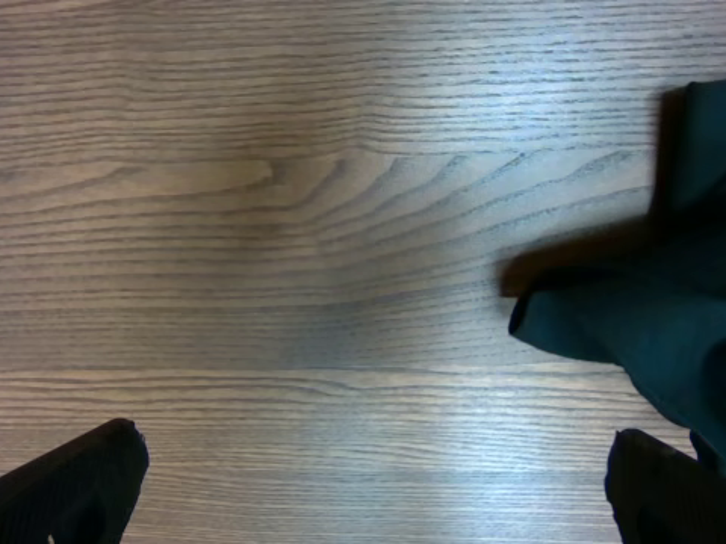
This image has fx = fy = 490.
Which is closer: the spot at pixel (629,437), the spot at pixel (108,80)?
The spot at pixel (629,437), it seems.
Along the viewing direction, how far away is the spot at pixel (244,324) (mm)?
Estimated at 290 mm.
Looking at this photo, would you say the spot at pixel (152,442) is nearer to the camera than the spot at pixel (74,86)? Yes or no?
no
